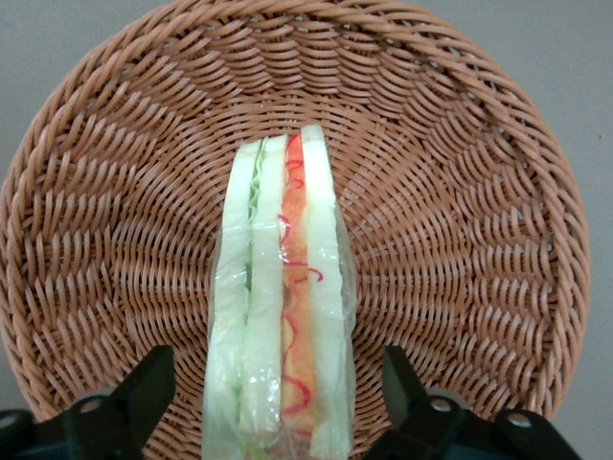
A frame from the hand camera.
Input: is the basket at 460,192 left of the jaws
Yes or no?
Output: No
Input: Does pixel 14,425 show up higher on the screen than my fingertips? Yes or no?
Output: No.
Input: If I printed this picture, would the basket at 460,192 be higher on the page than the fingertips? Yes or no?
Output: Yes.
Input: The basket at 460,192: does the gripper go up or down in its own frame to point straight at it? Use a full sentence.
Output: In the gripper's frame, the vertical direction toward the basket at 460,192 is up.
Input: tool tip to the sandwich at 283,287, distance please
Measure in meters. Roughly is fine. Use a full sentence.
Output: The sandwich at 283,287 sits 0.04 meters from the gripper's fingertips.
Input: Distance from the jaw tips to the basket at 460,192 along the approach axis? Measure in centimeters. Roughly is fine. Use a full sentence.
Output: The approach depth from the fingertips to the basket at 460,192 is about 6 centimeters.
